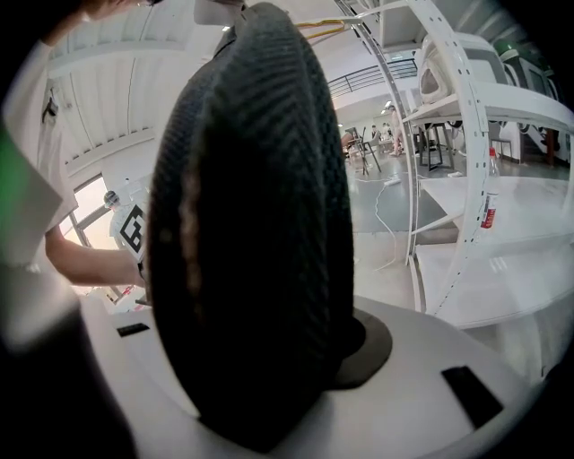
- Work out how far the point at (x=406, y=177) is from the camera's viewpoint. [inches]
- Depth: 63.2 inches.
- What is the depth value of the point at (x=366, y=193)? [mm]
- Close to 1695 millimeters.
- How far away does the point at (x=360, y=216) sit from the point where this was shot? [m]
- 1.236 meters.
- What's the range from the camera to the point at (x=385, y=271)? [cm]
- Roughly 90.2 centimeters from the viewpoint.
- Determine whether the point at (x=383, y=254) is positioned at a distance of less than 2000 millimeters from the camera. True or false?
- True.
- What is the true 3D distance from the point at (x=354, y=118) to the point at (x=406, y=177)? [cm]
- 434.4 centimeters or so.
